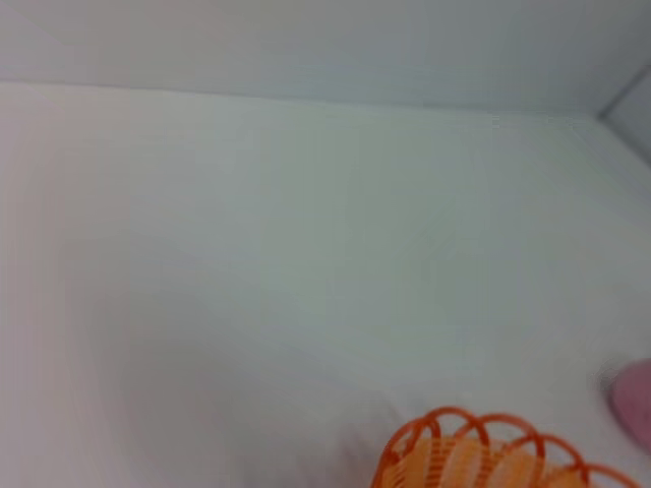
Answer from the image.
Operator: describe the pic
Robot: A mostly empty, blurry white surface with part of an orange woven basket at the bottom and a pink object cut off at the right edge.
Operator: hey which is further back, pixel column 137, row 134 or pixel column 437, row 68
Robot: Pixel column 437, row 68.
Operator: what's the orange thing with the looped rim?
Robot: a woven basket
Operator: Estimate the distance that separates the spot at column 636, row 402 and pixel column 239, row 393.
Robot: 24.4 centimetres.
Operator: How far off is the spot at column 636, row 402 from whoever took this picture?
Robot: 37.1 centimetres.
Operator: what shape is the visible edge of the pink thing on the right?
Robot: Its visible edge is rounded.
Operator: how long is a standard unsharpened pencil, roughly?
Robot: about 19 cm
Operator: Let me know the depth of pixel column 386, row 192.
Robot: 44.7 centimetres.
